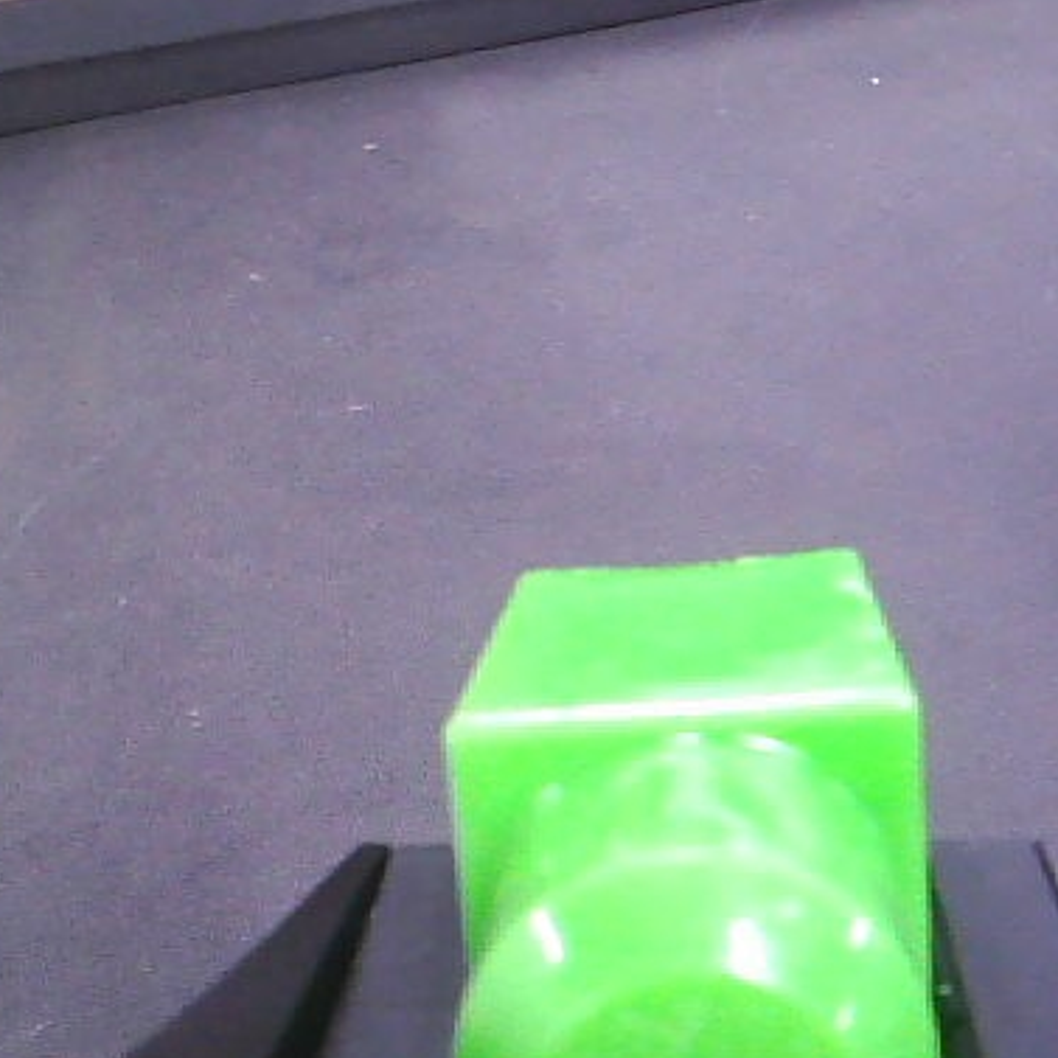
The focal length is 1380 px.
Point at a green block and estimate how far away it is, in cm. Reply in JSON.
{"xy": [700, 1045], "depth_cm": 8.0}
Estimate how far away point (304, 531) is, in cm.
62.8
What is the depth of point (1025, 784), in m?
0.54
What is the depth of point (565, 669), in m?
0.10
